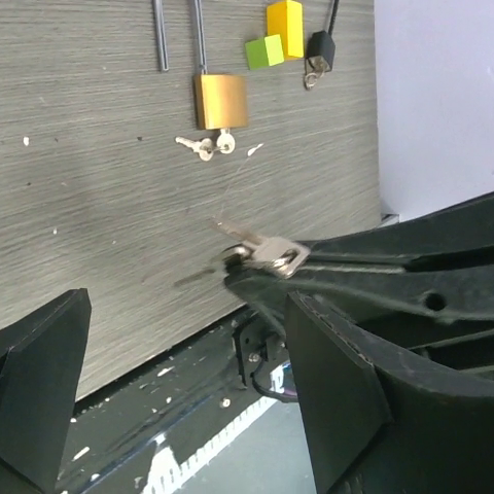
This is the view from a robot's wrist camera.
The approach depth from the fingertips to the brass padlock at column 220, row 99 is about 26.5 cm.
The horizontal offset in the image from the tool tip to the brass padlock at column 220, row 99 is 2.8 cm to the right.
